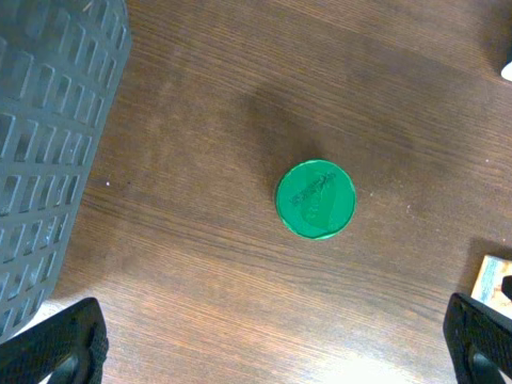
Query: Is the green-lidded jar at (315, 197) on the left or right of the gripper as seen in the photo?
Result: right
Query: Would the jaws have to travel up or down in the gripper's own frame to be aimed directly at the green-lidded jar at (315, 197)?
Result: down
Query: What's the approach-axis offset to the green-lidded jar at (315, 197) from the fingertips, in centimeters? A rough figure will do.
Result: 18 cm
